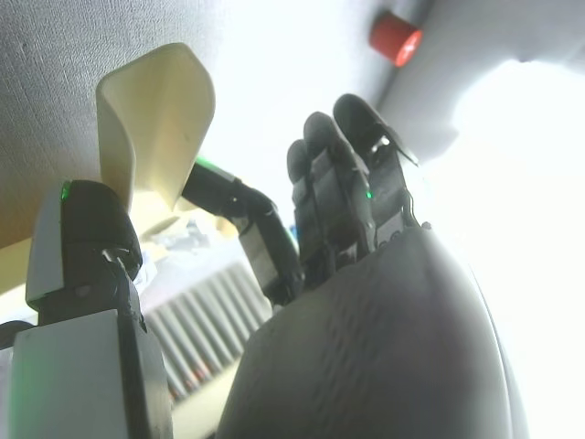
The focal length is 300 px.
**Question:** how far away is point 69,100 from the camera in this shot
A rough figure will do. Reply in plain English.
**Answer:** Close to 11 cm.

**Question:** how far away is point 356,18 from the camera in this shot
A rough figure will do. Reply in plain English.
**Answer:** Close to 21 cm.

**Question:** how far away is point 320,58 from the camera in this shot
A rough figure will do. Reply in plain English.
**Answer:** Close to 22 cm.

